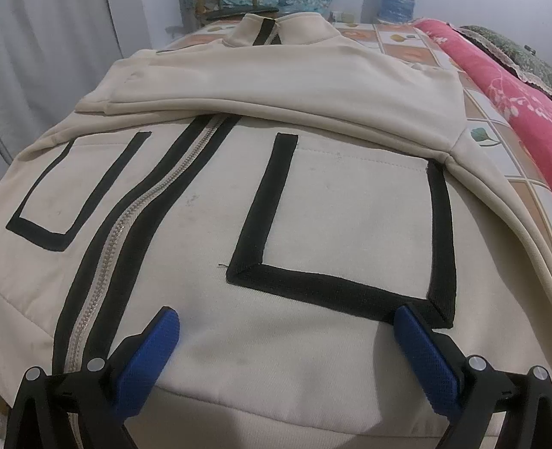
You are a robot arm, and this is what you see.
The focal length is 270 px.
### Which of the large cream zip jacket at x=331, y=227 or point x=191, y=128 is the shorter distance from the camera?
the large cream zip jacket at x=331, y=227

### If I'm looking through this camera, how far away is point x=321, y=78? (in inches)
approx. 8.2 in

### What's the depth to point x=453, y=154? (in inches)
approx. 6.0 in

